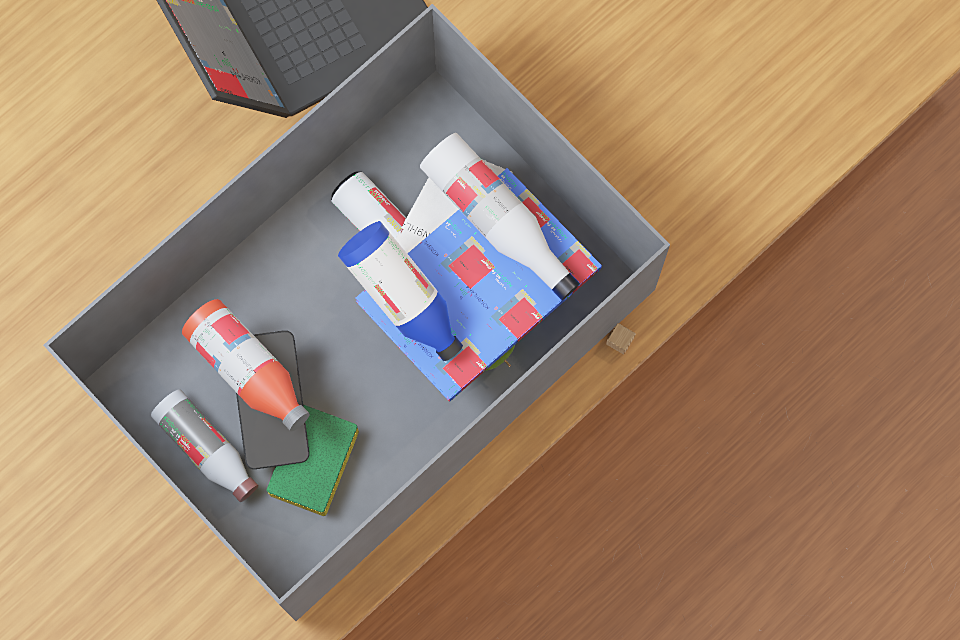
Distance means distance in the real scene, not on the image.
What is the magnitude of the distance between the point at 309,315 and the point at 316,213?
0.13 meters

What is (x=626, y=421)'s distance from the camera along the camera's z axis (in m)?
3.26

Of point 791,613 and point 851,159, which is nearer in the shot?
point 851,159

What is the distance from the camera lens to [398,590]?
320.0cm

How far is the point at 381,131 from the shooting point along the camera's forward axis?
272.4 cm

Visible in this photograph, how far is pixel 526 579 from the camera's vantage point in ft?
10.51

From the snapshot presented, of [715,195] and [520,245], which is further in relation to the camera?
[715,195]

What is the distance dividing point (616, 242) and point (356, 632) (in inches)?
33.55

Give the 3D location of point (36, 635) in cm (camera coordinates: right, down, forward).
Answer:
(-53.2, 37.8, 258.7)

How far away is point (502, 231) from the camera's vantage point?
252.1 cm

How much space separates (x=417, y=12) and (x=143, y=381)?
58.2 cm

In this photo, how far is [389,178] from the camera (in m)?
2.71

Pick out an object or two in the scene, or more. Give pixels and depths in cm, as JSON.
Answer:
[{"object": "bottle", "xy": [244, 363], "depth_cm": 249.7}]

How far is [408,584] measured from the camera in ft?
10.50

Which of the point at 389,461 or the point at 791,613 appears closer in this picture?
the point at 389,461

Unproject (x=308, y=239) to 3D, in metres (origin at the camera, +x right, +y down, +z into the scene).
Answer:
(-0.214, -0.100, 2.692)

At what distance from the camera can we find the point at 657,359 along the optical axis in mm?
3277

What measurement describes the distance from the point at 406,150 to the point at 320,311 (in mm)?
233
